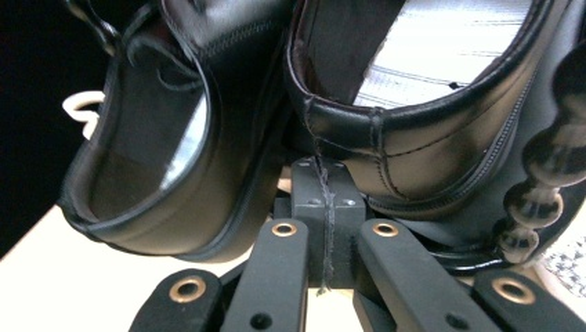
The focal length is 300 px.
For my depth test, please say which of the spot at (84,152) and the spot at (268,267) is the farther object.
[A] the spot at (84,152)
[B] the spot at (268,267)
A
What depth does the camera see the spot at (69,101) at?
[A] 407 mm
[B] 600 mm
A
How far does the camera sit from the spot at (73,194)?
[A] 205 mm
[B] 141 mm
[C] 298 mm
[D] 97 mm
B
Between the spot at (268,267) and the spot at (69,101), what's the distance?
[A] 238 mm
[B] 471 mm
B
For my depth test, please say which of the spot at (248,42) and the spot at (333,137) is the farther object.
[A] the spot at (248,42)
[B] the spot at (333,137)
A
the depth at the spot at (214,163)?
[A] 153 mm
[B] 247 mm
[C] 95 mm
A
